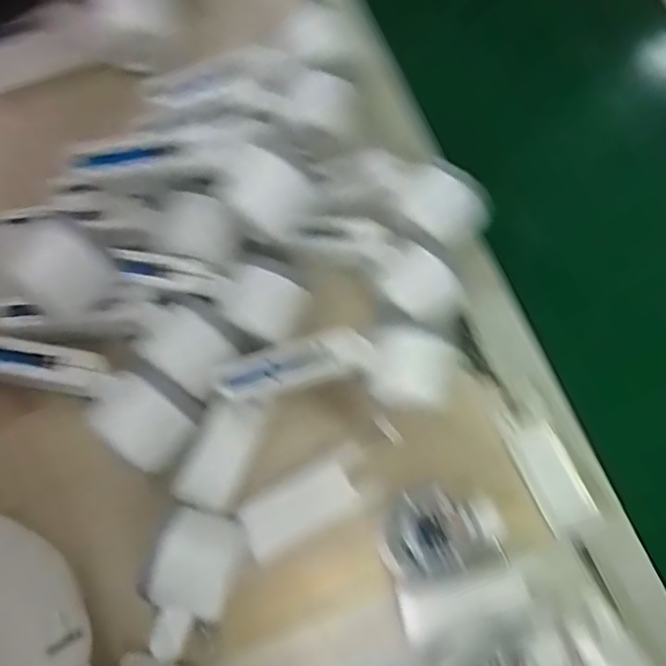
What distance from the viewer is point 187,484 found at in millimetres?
384

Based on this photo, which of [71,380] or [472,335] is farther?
[472,335]

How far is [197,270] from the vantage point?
0.405 meters

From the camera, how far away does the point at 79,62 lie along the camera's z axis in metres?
0.453

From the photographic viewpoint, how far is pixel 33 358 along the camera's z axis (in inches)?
14.71

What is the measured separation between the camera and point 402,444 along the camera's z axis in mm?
413

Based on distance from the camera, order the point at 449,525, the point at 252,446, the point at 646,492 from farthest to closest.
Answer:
the point at 646,492, the point at 252,446, the point at 449,525

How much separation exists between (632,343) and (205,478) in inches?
18.20

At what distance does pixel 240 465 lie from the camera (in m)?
0.399

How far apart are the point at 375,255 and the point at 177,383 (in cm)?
16.6

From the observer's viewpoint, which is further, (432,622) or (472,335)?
(472,335)

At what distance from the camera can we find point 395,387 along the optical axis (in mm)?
403

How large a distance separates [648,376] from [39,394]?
0.571 m

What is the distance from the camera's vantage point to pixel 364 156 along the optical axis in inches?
16.65

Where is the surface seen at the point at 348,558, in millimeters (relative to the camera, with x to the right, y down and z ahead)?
(11, 157, 400)

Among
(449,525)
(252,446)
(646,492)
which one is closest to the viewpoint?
(449,525)

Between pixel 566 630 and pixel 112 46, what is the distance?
53.9cm

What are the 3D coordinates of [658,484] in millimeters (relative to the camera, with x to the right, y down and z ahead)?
(335, 155, 592)

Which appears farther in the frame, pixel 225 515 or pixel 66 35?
pixel 66 35

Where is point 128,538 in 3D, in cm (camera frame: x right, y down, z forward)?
(-14.1, 14.2, 39.7)

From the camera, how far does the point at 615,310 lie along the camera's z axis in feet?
1.970

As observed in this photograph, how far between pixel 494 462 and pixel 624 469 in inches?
10.90

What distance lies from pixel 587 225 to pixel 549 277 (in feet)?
0.208
